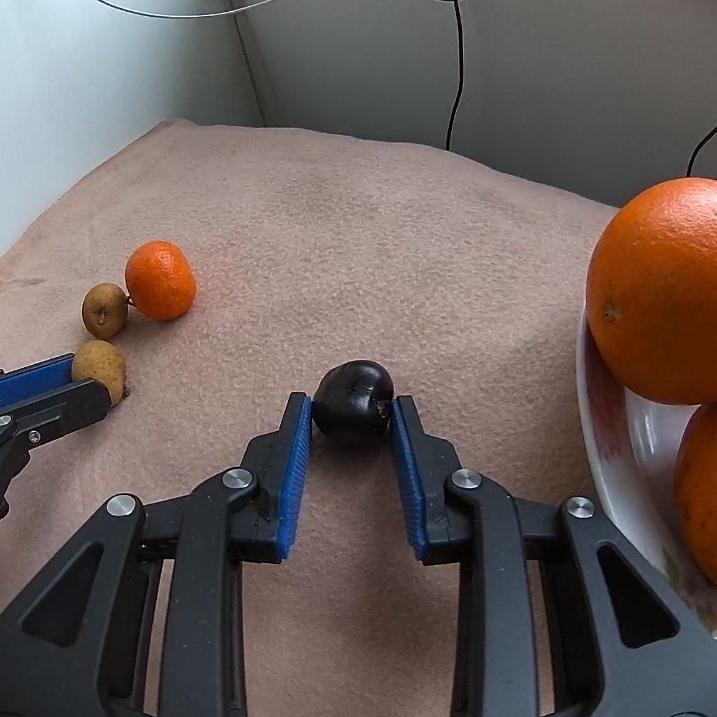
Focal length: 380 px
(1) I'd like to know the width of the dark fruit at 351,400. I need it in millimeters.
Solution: 24 mm
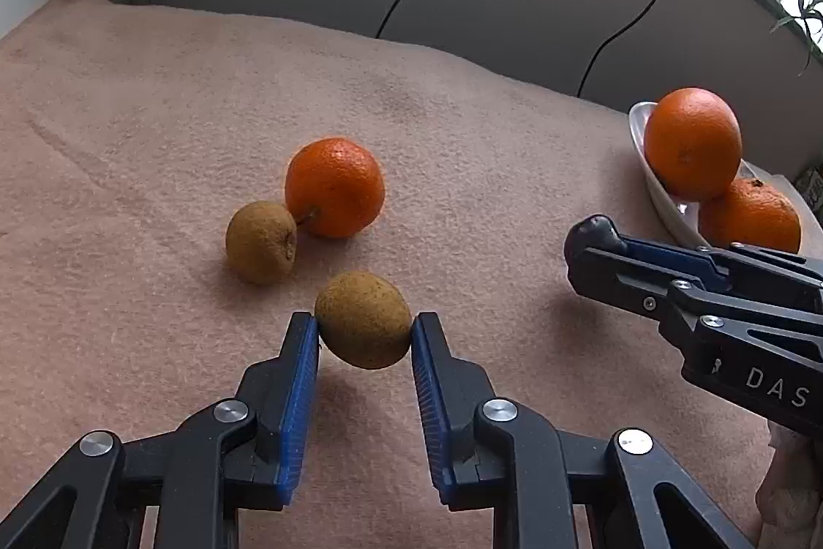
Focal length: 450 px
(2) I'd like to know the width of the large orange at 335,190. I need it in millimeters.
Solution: 36 mm
